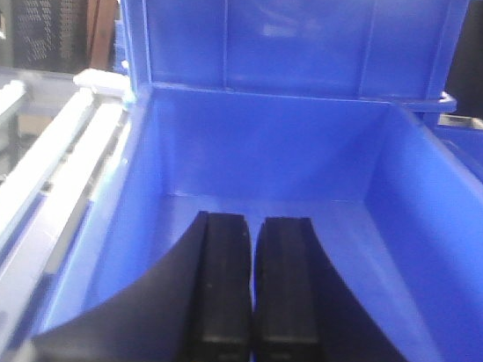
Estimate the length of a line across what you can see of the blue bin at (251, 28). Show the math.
Physical size ≈ 43.6 cm
Opposite edges: (125, 24), (457, 35)
Size in pixels = √((457 - 125)² + (35 - 24)²) = 332 px
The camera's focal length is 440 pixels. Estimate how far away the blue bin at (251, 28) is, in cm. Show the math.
Distance from the camera = focal length × physical size / size in pixels = 440 × 43.6 / 332 = 57.8 cm
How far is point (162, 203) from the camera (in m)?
0.612
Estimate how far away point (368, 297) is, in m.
0.505
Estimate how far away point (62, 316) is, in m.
0.255
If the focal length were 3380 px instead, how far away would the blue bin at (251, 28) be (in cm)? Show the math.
Distance from the camera = focal length × physical size / size in pixels = 3380 × 43.6 / 332 = 443.9 cm
